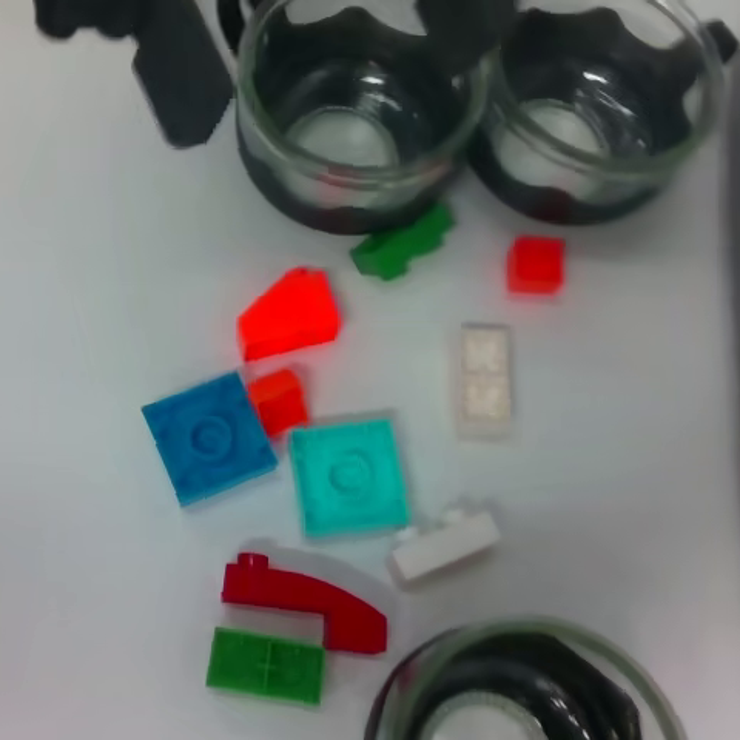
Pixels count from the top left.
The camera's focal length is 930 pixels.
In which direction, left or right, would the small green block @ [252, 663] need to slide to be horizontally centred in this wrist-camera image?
Right.
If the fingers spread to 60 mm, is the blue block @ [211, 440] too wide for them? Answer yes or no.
No.
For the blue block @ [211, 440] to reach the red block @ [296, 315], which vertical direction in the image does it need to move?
Up.
